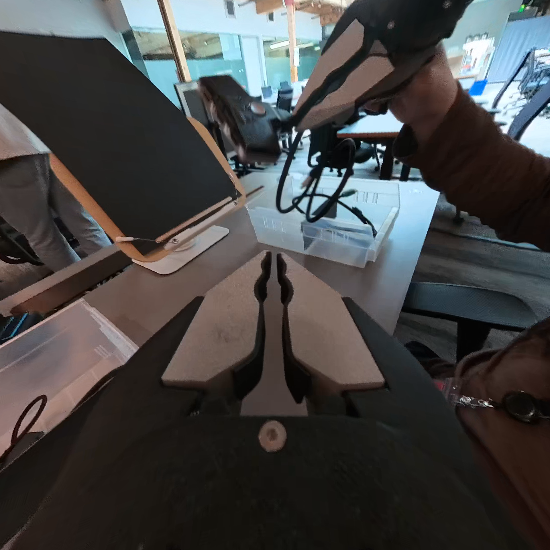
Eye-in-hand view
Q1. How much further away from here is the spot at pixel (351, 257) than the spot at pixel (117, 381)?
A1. Around 395 millimetres.

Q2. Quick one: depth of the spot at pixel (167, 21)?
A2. Around 4323 millimetres.

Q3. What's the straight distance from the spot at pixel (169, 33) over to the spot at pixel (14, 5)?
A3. Around 2600 millimetres.

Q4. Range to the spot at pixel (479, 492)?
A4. Around 45 millimetres.

